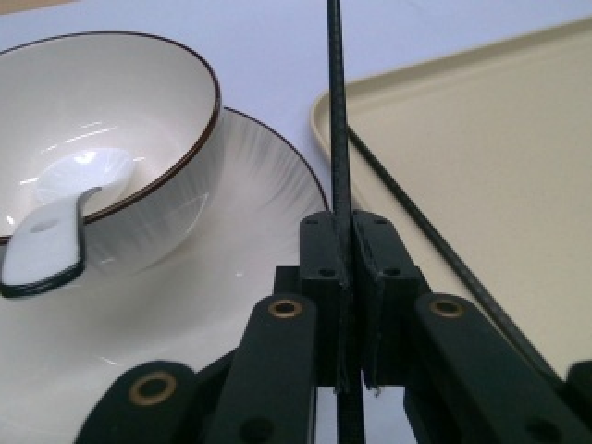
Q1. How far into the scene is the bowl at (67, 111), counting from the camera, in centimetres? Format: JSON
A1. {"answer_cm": 18.2}

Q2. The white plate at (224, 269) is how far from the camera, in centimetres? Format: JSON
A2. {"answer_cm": 17.9}

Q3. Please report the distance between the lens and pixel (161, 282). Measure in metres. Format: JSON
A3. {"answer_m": 0.176}

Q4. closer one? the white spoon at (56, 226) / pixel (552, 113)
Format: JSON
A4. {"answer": "white spoon at (56, 226)"}

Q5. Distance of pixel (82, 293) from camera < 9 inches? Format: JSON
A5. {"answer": true}

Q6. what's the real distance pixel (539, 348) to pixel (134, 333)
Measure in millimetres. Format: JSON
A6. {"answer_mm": 162}

